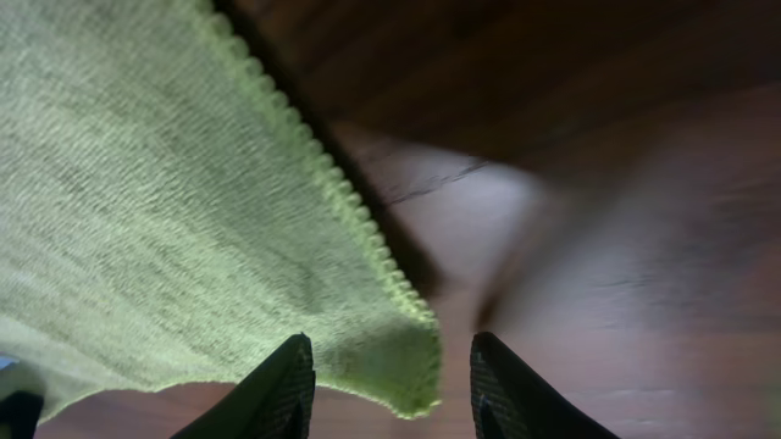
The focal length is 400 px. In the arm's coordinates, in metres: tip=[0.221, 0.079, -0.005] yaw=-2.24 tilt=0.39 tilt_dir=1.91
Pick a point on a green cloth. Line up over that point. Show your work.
Green cloth: pixel (193, 249)
Where the gripper would land: (390, 346)
Error right in the image ≈ -0.050 m
Error up in the image ≈ 0.019 m
Image right, in the arm's axes = (cos(yaw), sin(yaw)) = (cos(-2.24), sin(-2.24)) = (-0.620, -0.784)
Image up, in the arm's axes = (-sin(yaw), cos(yaw)) = (0.784, -0.620)
Move = error right * image right + error up * image up = -0.050 * (-0.620, -0.784) + 0.019 * (0.784, -0.620) = (0.046, 0.027) m
New position = tip + move = (0.221, 0.079) + (0.046, 0.027) = (0.267, 0.106) m
Distance to move = sqrt(0.046^2 + 0.027^2) = 0.053 m
Lined up already (within 0.02 m)? 0.053 >= 0.02, so no
